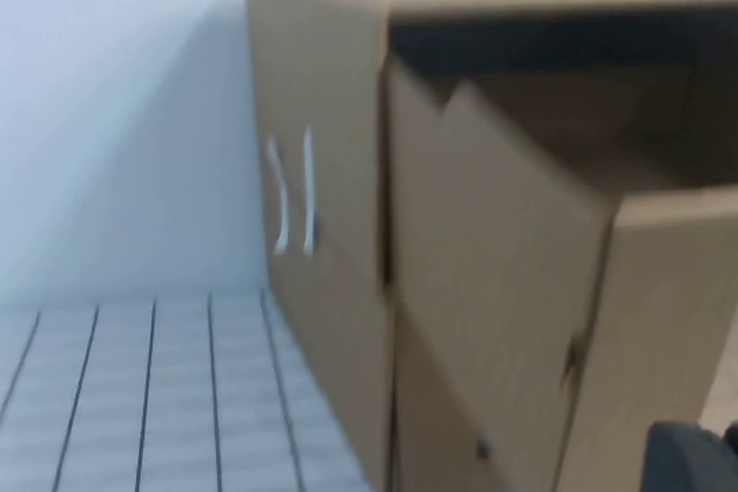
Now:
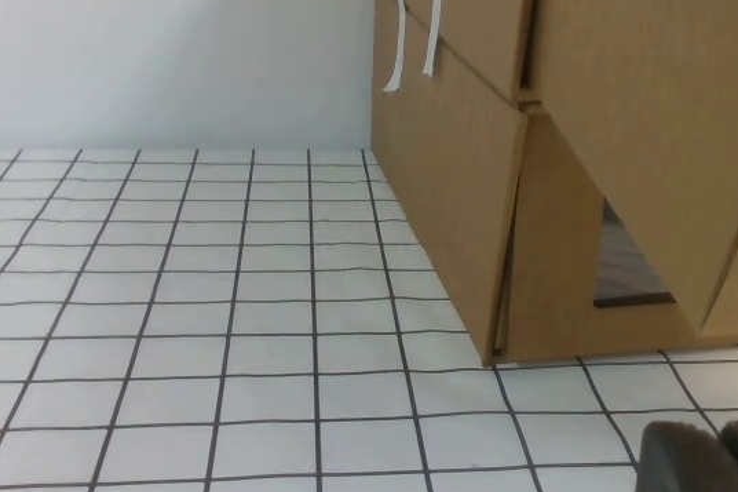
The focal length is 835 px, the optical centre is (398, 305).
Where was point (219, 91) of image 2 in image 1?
[115, 253]
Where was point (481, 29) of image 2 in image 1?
[349, 222]
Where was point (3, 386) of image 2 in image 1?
out of view
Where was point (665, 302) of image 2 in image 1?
hidden
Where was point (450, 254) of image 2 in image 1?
[346, 408]
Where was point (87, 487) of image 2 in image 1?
out of view
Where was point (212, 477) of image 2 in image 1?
out of view
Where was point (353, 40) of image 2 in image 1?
[241, 196]
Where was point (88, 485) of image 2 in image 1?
out of view
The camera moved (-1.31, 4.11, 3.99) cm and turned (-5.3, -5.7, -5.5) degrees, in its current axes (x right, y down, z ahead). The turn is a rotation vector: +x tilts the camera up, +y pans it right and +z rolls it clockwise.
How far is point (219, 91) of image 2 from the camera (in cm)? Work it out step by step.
In image 1: (115, 253)
Lens distortion: small
Without the rotation = (115, 253) rotated by (5.3, 5.7, 5.5) degrees = (212, 155)
Disparity in y = 155 - 91 = 64 px
Pixels from centre = 155 - 305 = -150 px
Depth = (focal length · move down - pixels from centre · move ahead) / disparity = (835 · 4.11 - (-150) · 3.99) / 64 = (3431.85 - (-598.5)) / 64 = 4030.35 / 64 = 63.0 cm
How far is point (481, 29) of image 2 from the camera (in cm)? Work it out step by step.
In image 1: (349, 222)
Lens distortion: small
Without the rotation = (349, 222) rotated by (5.3, 5.7, 5.5) degrees = (444, 143)
Disparity in y = 143 - 29 = 114 px
Pixels from centre = 143 - 305 = -162 px
Depth = (focal length · move down - pixels from centre · move ahead) / disparity = (835 · 4.11 - (-162) · 3.99) / 114 = (3431.85 - (-646.38)) / 114 = 4078.23 / 114 = 35.8 cm
